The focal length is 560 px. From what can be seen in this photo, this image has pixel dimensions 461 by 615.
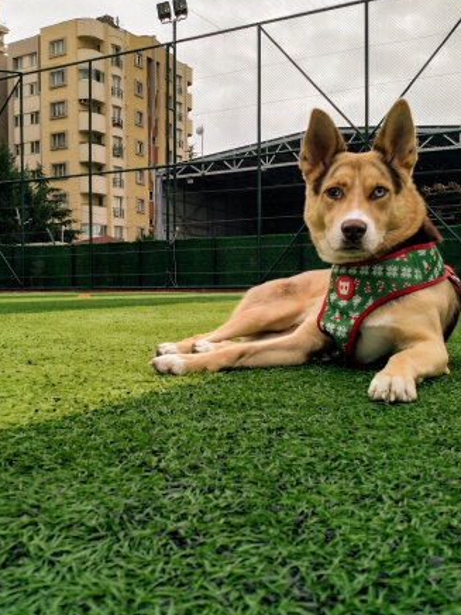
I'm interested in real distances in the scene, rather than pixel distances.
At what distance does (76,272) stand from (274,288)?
14.8m

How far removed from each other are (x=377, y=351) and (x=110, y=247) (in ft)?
49.9

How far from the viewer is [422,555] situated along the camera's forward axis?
804 millimetres

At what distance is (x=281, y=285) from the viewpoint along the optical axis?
2995mm

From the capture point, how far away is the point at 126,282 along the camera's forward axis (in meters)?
16.5

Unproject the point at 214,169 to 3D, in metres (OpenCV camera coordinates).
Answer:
(-0.60, -5.27, 21.03)

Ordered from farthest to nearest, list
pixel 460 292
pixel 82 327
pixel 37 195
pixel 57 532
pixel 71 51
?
pixel 71 51 → pixel 37 195 → pixel 82 327 → pixel 460 292 → pixel 57 532

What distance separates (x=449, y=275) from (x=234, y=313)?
1058 millimetres

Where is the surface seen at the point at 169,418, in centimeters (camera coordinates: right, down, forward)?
(-17, 30, 153)

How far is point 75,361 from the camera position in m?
2.57

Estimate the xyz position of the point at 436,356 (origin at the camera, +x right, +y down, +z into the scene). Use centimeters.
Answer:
(74, 17, 207)

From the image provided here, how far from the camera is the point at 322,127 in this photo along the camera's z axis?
242 cm

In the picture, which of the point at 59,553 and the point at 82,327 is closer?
the point at 59,553

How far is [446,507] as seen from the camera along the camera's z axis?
0.96 metres

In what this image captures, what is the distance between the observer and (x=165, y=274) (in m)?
15.3

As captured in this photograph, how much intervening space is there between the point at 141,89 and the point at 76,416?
136 feet

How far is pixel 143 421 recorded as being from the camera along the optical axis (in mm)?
1499

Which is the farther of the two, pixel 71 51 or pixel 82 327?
pixel 71 51

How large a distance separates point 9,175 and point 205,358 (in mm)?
29084

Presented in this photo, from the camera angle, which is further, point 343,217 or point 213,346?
point 213,346

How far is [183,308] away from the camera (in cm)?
698

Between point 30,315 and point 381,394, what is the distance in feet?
15.3

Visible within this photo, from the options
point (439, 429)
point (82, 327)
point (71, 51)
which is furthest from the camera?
point (71, 51)
